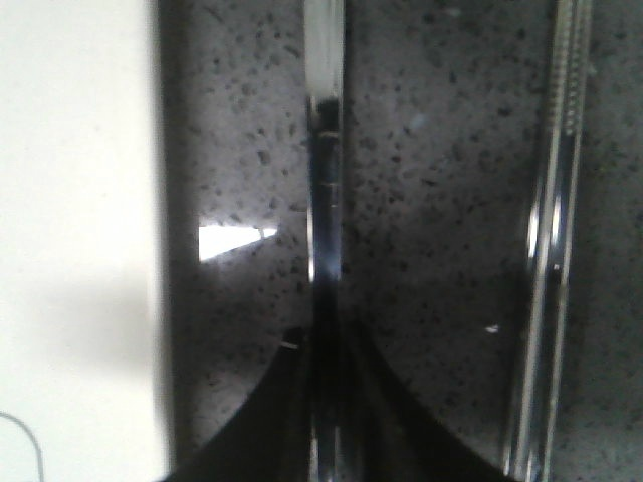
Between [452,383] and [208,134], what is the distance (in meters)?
0.087

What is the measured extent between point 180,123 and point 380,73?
0.156ft

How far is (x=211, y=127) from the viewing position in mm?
116

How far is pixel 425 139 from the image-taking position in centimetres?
11.5

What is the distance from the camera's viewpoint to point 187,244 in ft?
0.399

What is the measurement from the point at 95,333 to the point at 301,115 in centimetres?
7.5

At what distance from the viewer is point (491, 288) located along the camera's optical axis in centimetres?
12.1

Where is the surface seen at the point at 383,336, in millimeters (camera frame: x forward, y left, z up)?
(125, -16, -27)

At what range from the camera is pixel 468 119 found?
0.373ft

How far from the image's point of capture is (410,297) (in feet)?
0.402

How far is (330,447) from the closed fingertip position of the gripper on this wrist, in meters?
0.022

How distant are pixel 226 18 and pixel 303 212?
0.047 m

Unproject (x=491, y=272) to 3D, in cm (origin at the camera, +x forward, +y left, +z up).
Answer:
(12.0, -4.2, -1.0)

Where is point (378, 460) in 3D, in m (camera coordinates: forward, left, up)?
(0.072, -0.009, -0.033)

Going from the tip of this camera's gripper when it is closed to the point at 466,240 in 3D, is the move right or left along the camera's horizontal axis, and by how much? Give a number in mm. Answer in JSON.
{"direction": "right", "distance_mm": 33}

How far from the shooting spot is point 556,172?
114mm

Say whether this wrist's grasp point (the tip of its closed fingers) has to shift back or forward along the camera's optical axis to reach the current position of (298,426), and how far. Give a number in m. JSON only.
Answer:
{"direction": "back", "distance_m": 0.025}

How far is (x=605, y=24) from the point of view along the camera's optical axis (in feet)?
0.356

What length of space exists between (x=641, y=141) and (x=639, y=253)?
26 mm

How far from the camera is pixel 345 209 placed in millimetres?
118

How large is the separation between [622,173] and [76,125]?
0.126m

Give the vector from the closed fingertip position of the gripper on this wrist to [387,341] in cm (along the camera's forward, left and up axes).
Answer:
(0.9, -1.4, 0.4)
